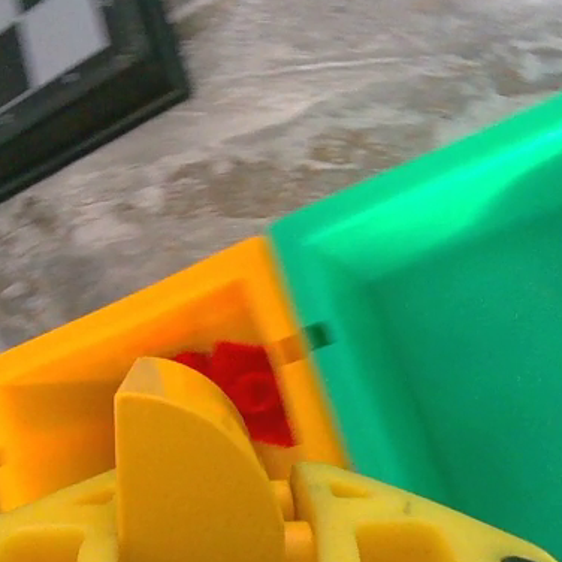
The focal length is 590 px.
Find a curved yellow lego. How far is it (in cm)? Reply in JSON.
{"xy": [190, 513], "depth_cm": 6.8}
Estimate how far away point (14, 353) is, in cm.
20.5
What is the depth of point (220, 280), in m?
0.173
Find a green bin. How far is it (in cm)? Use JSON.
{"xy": [511, 304], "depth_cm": 20.3}
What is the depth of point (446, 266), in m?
0.214
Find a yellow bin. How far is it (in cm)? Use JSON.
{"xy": [63, 393], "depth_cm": 22.1}
